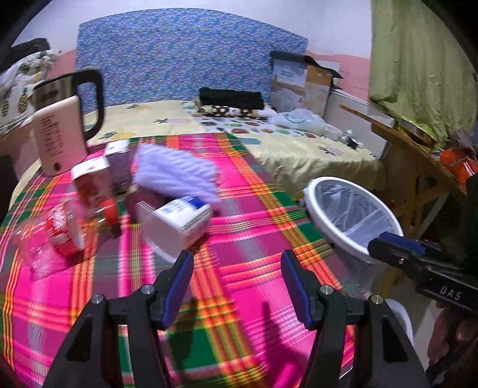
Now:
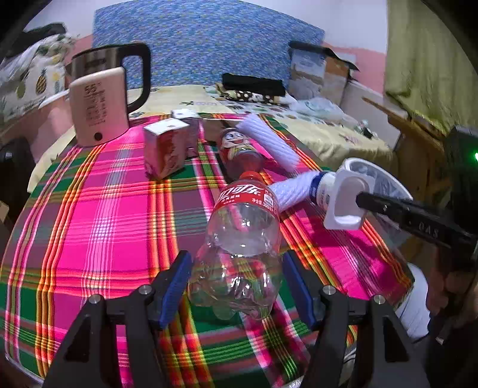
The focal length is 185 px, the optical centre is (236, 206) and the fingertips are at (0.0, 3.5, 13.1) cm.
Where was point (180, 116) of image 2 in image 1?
[110, 152]
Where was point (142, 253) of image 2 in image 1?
[67, 292]
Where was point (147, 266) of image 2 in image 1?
[69, 304]
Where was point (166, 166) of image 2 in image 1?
[92, 206]
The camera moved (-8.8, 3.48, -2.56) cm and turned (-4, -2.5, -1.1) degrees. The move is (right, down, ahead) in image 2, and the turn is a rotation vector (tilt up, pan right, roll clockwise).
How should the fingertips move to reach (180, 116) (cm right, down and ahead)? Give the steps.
Match in image 1: (110, 152)
Lens distortion: too large to triangulate
Estimated depth: about 23.8 cm
Right of the camera: about -8.1 cm
Down from the camera: about -13.1 cm
From the fingertips = (right, down, depth) - fingertips = (-8.1, -13.1, 23.8) - (0.0, 3.5, 13.1) = (-8.1, -16.6, 10.7) cm
Would closing now pinch that exact spot? no
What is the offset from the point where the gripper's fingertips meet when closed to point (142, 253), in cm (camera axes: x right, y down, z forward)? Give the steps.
Match in image 1: (67, 292)
Lens distortion: too large to triangulate
Estimated depth: about 15.6 cm
Right of the camera: about -9.0 cm
Down from the camera: about 4.5 cm
From the fingertips = (right, down, depth) - fingertips = (-9.0, 4.5, 15.6) - (0.0, 3.5, 13.1) = (-9.0, 1.0, 2.5) cm
Would closing now pinch that exact spot? no
